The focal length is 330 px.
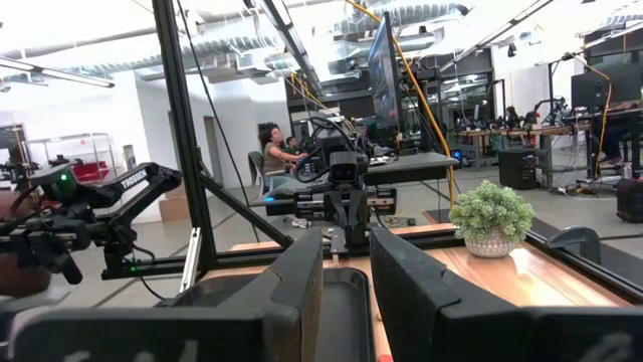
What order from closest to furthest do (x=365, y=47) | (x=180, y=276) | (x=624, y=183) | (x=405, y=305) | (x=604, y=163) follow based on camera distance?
(x=405, y=305)
(x=180, y=276)
(x=624, y=183)
(x=604, y=163)
(x=365, y=47)

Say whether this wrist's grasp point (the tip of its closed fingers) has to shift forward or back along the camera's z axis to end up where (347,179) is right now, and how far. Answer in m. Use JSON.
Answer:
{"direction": "forward", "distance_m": 0.476}

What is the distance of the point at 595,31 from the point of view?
445.7cm

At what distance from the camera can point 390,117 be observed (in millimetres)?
1228

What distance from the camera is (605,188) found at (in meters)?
3.49

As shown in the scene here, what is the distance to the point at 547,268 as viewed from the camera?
0.56m

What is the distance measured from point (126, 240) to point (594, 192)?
14.492ft

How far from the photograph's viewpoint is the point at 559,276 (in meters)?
0.54

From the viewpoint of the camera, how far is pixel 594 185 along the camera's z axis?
353.3 centimetres

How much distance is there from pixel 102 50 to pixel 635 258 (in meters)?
5.83

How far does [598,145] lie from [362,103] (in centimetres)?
310.6

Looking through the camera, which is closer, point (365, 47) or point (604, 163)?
point (604, 163)

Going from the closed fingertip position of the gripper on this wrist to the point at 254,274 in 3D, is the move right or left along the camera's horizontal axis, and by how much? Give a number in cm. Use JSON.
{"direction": "left", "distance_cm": 14.7}

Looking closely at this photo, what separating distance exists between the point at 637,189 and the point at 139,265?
3.61 meters

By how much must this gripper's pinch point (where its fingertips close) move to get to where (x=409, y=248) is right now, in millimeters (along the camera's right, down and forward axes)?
(13, -1, -23)

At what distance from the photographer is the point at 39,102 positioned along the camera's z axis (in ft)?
14.45

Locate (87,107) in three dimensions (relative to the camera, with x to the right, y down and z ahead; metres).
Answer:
(-3.244, -1.067, 4.500)

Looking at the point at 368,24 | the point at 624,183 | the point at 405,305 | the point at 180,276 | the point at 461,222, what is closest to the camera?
the point at 405,305

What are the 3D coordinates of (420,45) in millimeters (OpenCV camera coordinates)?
(1597, -2169, 5092)

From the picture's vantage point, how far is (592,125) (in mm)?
3567

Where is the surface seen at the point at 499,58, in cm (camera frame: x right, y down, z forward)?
(301.7, -207.7, 537.0)

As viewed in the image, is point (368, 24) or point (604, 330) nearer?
point (604, 330)

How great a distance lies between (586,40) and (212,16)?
5.12 metres

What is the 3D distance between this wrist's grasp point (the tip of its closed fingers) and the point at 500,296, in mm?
504

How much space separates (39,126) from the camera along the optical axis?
174.14 inches

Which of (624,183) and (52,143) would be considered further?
(52,143)

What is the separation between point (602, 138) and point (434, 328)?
15.198ft
